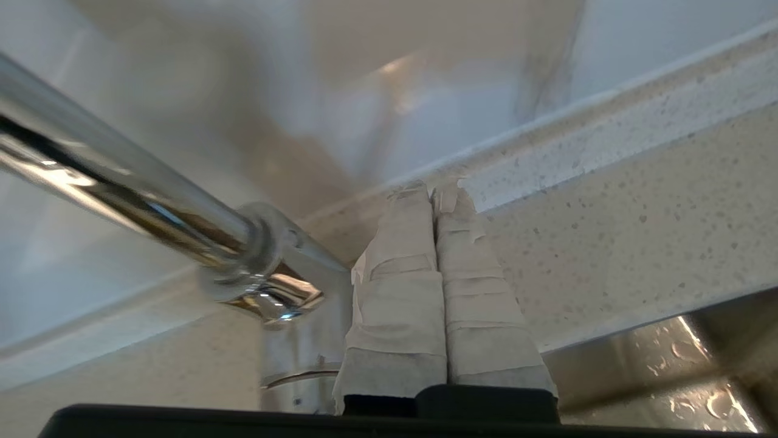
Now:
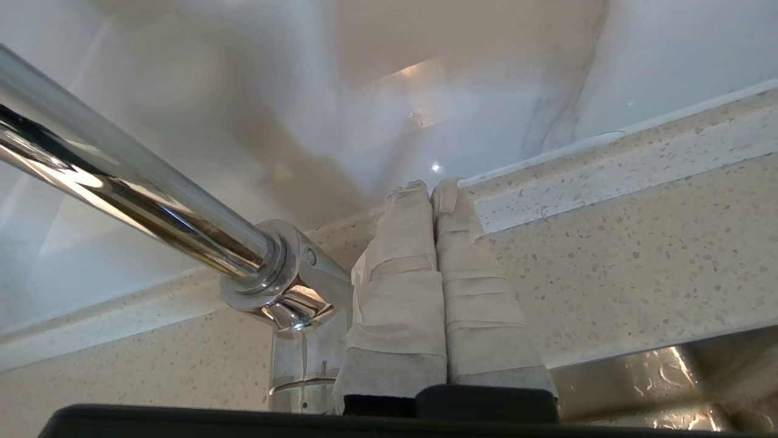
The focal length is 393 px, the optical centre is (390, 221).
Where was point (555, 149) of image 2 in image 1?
[550, 112]
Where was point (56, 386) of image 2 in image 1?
[36, 411]
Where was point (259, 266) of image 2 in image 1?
[238, 252]
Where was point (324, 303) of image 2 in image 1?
[314, 290]
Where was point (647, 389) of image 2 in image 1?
[660, 368]
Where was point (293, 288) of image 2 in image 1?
[278, 276]
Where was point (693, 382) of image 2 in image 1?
[707, 356]
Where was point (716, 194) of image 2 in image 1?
[723, 149]
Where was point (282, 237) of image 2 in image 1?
[262, 220]
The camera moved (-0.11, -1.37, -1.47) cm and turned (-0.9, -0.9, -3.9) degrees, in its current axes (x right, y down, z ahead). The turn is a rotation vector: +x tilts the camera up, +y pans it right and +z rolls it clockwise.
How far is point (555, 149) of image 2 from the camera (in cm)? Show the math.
In image 1: (550, 112)
Lens distortion: small
With the camera's turn undone = (550, 112) rotated by (0.9, 0.9, 3.9) degrees = (565, 116)
Parallax in y = 116 − 149 = -33 px
Pixels from centre = 116 − 221 = -105 px
Depth = (focal length × move down − pixels from centre × move ahead) ÷ parallax = (393 × (-1.37) − (-105) × (-1.47)) ÷ (-33) = (-538.41 − 154.35) ÷ (-33) = -692.76 ÷ (-33) = 21.0 cm
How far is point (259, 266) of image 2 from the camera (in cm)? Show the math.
In image 1: (238, 252)
Lens distortion: small
With the camera's turn undone = (238, 252) rotated by (0.9, 0.9, 3.9) degrees = (244, 236)
Parallax in y = 236 − 266 = -30 px
Pixels from centre = 236 − 221 = 15 px
Depth = (focal length × move down − pixels from centre × move ahead) ÷ parallax = (393 × (-1.37) − 15 × (-1.47)) ÷ (-30) = (-538.41 − (-22.05)) ÷ (-30) = -516.36 ÷ (-30) = 17.2 cm
